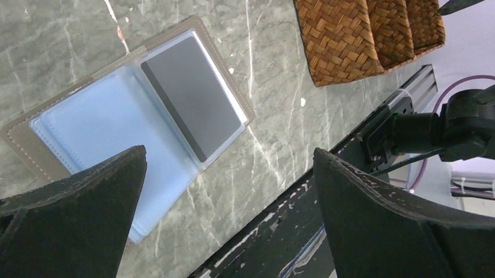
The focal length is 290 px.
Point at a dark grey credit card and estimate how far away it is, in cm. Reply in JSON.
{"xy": [191, 98], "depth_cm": 22.0}
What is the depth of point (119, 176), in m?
0.116
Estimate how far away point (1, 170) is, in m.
0.154
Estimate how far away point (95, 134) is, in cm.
17.2
